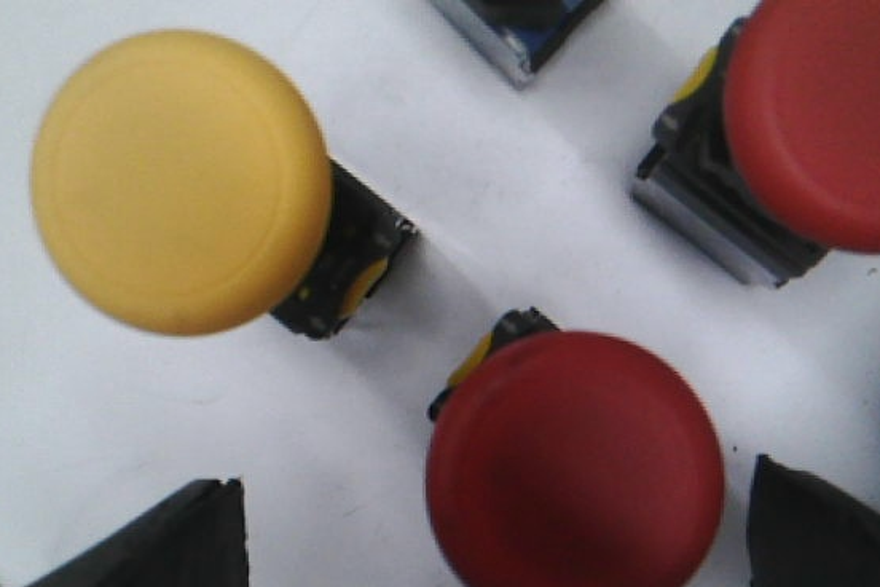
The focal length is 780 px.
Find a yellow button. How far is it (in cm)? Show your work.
Location: (182, 179)
Opposite edges: (32, 182), (330, 182)
Apparent span = 330 − 32 = 298 px
Actual span ≈ 3.7 cm
Distance = focal length × actual span / apparent span = 780 × 3.7 / 298 = 9.7 cm
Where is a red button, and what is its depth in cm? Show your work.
Location: (576, 471)
Opposite edges: (469, 377), (678, 585)
Apparent span = √((678 − 469)² + (585 − 377)²) = 295 px
Actual span ≈ 3.7 cm
Distance = focal length × actual span / apparent span = 780 × 3.7 / 295 = 9.8 cm
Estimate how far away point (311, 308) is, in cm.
13.5
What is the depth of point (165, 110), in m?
0.097
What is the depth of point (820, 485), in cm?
9.9
